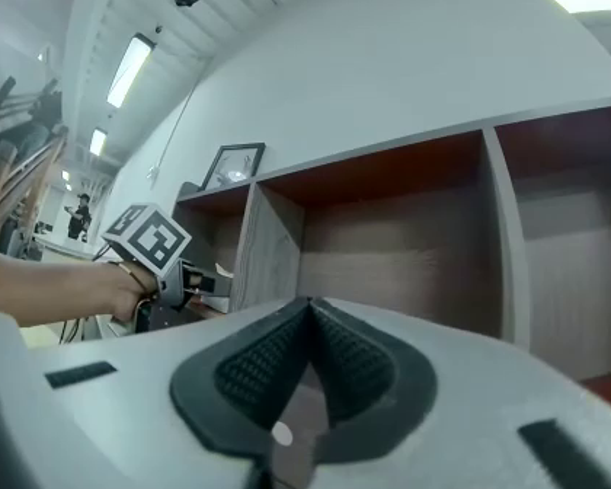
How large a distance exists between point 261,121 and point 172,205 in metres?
0.587

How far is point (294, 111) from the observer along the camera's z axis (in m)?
0.538

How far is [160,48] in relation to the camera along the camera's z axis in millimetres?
1360

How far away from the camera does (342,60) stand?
1.558 feet

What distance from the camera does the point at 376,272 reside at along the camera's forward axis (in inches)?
12.90

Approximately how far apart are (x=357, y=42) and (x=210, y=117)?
0.810 meters

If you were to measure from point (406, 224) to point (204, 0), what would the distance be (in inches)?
83.54

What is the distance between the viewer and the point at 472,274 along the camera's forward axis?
247 millimetres

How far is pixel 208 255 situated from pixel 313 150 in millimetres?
388

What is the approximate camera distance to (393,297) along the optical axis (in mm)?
306

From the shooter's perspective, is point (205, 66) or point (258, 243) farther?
point (205, 66)

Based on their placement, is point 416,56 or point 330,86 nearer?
point 416,56

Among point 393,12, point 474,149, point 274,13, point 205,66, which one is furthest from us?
point 205,66

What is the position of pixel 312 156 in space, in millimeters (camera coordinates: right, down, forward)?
(15, -195, 460)

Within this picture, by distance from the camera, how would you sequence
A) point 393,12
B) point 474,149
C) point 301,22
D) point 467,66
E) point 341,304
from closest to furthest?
point 341,304 < point 474,149 < point 467,66 < point 393,12 < point 301,22

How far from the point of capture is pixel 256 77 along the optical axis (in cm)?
75.5

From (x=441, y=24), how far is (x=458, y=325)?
641 mm

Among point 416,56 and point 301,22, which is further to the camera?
point 301,22

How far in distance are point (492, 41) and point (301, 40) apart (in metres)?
0.709

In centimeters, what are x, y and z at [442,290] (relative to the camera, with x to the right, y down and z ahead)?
(17.9, 6.7, 26.8)

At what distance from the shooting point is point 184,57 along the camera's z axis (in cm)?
148.9

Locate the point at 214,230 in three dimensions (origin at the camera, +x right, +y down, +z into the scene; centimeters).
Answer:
(-25.3, -3.2, 59.2)

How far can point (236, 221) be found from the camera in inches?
21.57
